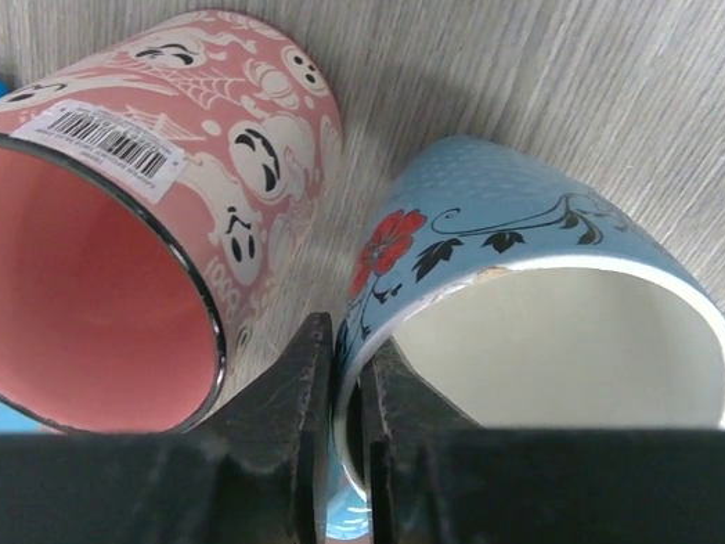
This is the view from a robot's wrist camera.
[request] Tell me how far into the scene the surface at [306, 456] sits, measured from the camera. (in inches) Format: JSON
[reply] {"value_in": 3.3}
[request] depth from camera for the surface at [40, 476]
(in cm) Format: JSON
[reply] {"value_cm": 3.3}
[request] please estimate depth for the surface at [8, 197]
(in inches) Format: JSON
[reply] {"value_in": 6.1}
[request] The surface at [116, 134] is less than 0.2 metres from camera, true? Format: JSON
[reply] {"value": true}
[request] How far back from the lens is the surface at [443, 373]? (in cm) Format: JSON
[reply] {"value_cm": 17.7}
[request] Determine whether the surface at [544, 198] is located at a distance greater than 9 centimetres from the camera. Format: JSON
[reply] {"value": true}
